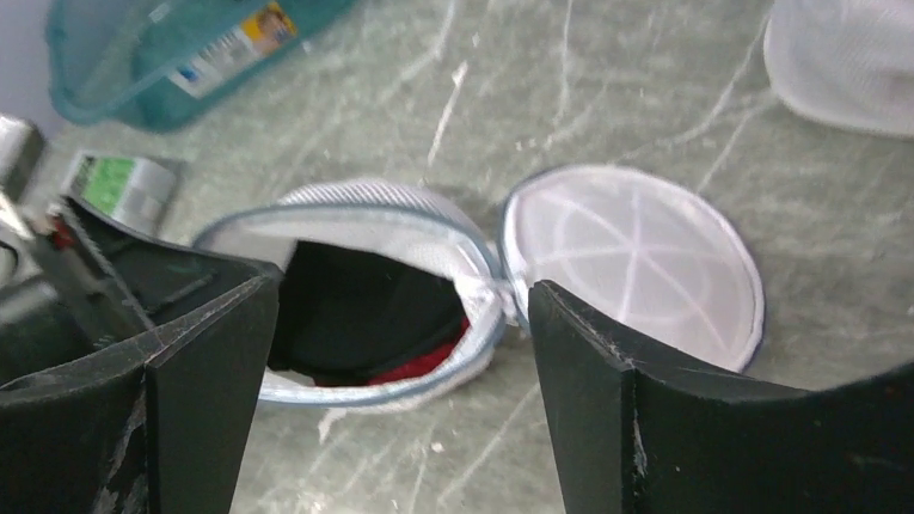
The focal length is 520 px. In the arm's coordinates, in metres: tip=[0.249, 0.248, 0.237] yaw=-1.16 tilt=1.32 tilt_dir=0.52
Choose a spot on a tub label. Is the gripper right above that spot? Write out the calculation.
Tub label: pixel (267, 30)
Spot straight below the gripper: (545, 384)
Offset right in the image ≈ -0.218 m
Offset up in the image ≈ 0.324 m
Image right, in the arm's axes = (cos(yaw), sin(yaw)) = (cos(-1.16), sin(-1.16)) = (0.399, -0.917)
Image up, in the arm's axes = (-sin(yaw), cos(yaw)) = (0.917, 0.399)
Move = offset right × image right + offset up × image up = -0.218 × (0.399, -0.917) + 0.324 × (0.917, 0.399) = (0.210, 0.329) m
Goal = tip + move = (0.249, 0.248) + (0.210, 0.329) = (0.459, 0.577) m
Length of the move = √(0.210² + 0.329²) = 0.390 m
Lined up (within 0.02 m)? 0.390 ≥ 0.02, so no
